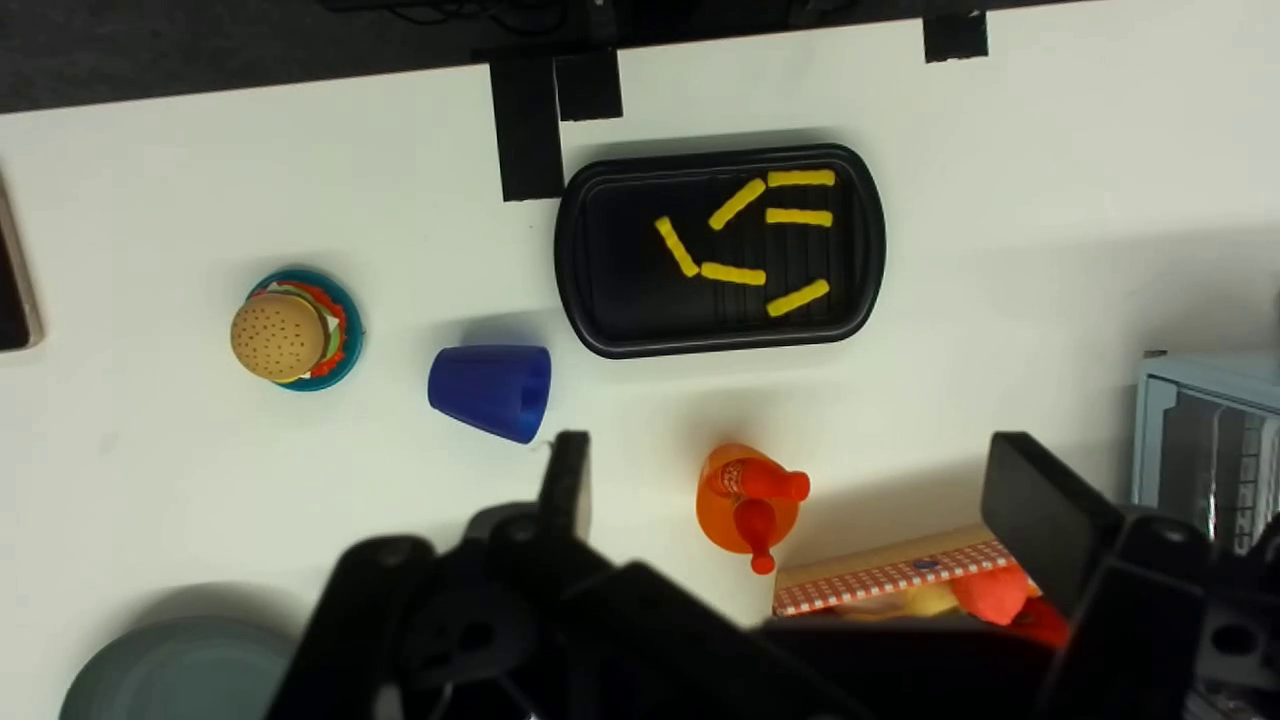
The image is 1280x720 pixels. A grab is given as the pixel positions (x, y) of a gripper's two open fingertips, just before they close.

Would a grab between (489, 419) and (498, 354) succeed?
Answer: No

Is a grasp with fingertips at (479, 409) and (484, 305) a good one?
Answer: No

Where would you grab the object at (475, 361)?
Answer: [[486, 437], [501, 335]]

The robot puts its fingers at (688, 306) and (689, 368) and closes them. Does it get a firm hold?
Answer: Yes

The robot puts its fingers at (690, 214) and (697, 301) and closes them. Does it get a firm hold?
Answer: No

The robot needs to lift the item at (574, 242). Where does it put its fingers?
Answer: [[717, 247], [720, 296]]

